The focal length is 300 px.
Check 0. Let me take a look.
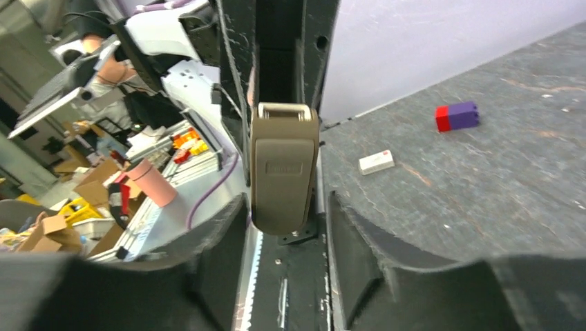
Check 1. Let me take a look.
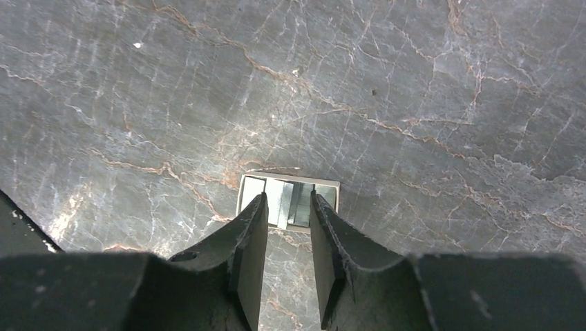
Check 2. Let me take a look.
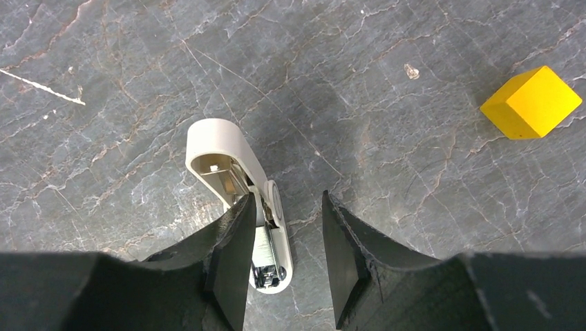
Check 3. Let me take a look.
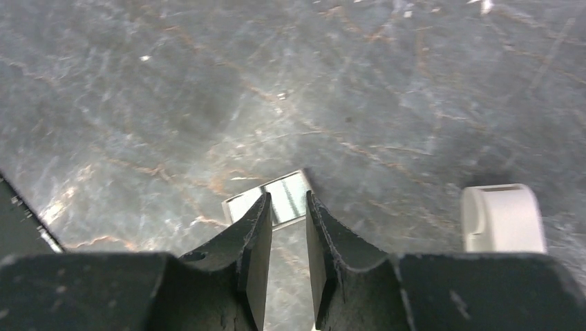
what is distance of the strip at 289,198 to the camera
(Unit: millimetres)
198 millimetres

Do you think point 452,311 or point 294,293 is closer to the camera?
point 452,311

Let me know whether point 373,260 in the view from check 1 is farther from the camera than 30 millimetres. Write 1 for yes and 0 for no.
1

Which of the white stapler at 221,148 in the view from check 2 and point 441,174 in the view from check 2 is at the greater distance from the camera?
point 441,174 in the view from check 2

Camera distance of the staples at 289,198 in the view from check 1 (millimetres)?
166 millimetres

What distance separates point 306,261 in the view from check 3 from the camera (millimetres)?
200 millimetres

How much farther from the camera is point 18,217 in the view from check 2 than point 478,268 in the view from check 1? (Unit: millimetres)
160 millimetres

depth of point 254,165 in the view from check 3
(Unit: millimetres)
203 millimetres

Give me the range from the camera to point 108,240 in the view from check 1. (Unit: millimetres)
214 millimetres

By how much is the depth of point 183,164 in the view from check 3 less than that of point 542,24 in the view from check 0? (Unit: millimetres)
420 millimetres

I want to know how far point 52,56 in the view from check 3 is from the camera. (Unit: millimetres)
229 millimetres

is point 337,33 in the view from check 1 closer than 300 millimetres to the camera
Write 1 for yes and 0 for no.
1

